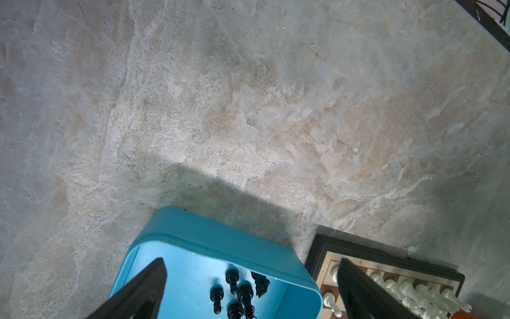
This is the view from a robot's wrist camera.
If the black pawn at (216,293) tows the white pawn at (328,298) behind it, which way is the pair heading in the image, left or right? left
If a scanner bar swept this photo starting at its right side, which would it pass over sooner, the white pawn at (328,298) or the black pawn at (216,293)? the white pawn
